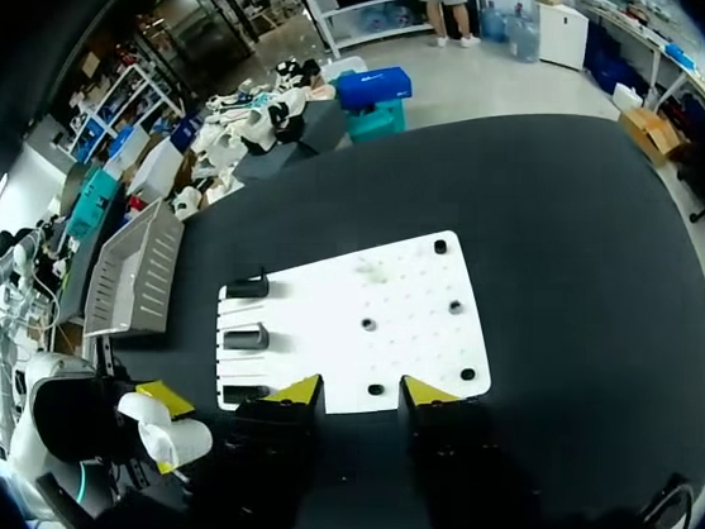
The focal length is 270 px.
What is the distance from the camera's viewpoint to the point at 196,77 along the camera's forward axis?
2592 mm

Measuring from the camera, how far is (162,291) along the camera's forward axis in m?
0.37

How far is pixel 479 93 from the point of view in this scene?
54.86 inches

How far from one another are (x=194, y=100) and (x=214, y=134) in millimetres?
2610

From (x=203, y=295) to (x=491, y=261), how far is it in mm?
379

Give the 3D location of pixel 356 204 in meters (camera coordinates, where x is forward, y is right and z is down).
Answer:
(0.317, 0.004, -0.073)

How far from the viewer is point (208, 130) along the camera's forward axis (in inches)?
41.97

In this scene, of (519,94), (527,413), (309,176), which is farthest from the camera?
(519,94)

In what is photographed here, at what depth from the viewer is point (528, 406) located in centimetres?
17.1

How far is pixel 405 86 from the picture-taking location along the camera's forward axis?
1.03 metres

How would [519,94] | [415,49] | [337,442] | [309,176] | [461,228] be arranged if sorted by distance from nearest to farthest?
[337,442], [461,228], [309,176], [519,94], [415,49]

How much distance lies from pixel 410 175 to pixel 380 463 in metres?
0.32

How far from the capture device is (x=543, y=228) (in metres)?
0.23

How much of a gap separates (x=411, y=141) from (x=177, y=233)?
0.44 m

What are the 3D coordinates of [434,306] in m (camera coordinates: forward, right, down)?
(0.232, 0.075, 0.038)

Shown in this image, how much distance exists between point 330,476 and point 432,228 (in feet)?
0.91

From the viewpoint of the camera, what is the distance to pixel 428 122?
138.9 cm

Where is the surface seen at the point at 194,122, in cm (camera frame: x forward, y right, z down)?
(260.1, -201.0, -182.4)

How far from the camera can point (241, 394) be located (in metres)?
0.23

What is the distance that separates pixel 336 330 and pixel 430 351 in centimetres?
9.3

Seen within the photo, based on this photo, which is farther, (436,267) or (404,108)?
(404,108)

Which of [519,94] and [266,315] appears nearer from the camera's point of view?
[266,315]

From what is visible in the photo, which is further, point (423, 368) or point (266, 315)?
point (266, 315)
